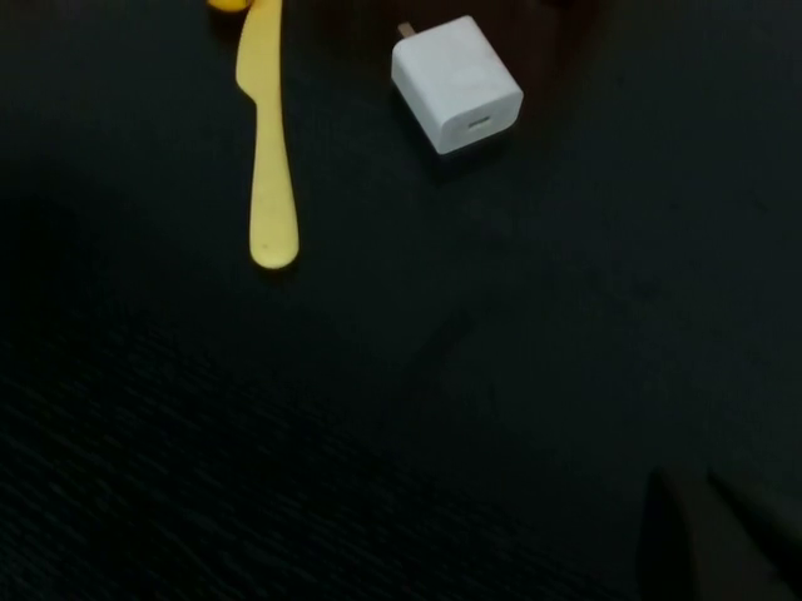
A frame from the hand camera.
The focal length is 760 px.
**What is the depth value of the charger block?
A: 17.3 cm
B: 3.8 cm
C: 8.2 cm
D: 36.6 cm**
D

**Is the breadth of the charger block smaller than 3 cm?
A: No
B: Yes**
A

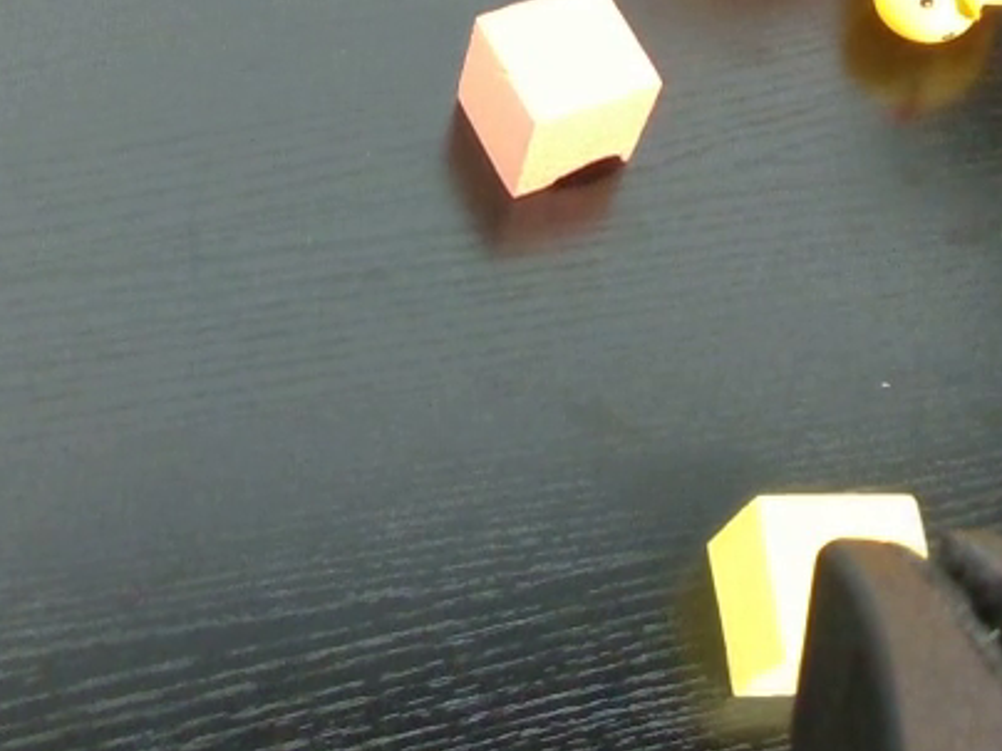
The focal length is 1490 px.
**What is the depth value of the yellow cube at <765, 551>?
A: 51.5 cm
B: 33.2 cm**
B

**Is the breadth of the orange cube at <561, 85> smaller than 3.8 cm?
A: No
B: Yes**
A

